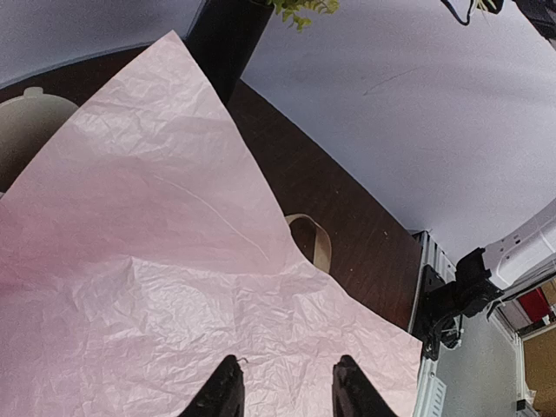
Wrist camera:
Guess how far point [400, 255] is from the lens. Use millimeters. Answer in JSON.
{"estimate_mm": 519}
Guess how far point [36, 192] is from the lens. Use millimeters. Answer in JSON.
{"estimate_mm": 121}
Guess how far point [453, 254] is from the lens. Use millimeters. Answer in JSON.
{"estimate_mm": 625}
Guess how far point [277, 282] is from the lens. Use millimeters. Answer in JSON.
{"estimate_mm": 338}
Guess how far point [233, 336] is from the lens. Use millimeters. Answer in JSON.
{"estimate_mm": 277}
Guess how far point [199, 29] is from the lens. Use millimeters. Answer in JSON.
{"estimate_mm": 283}
